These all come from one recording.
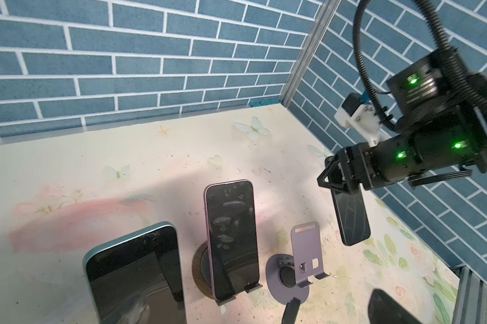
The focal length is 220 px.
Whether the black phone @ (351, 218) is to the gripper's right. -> yes
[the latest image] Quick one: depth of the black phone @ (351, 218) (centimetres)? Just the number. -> 38.5
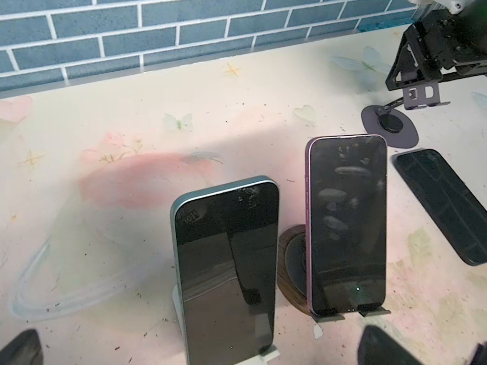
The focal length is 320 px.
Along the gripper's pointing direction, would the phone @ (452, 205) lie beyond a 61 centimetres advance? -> no
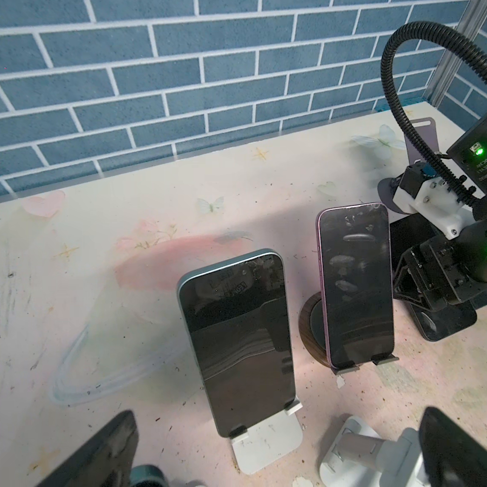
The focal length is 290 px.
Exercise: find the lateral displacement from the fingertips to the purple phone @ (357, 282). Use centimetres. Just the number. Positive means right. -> 7.5
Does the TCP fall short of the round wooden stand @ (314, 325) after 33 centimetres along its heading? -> no
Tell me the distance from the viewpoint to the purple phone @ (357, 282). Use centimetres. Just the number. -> 26.8
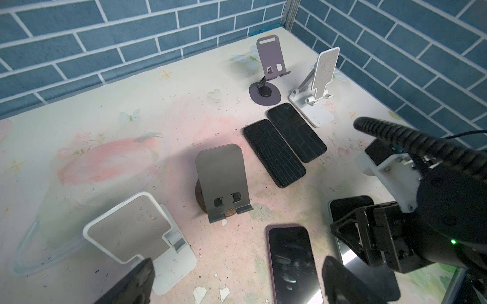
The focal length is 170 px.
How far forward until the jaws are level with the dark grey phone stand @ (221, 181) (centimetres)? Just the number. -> 14.4
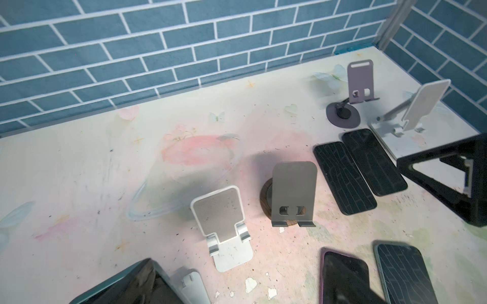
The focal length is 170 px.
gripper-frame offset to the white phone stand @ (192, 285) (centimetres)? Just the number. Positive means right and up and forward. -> (-7.1, -19.3, 9.4)
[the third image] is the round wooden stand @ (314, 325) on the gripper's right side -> yes
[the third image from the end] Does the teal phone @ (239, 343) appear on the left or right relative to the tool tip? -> left
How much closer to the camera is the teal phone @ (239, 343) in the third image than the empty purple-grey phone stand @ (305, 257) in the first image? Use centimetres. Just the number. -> 14.1
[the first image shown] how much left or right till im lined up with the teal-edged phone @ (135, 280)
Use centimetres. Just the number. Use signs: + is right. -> -10.5
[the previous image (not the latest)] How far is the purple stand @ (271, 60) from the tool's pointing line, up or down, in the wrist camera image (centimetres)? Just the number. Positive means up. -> 10.7
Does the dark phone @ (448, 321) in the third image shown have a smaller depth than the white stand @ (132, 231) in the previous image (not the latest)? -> no
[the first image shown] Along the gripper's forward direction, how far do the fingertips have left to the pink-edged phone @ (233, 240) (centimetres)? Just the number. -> 16.3
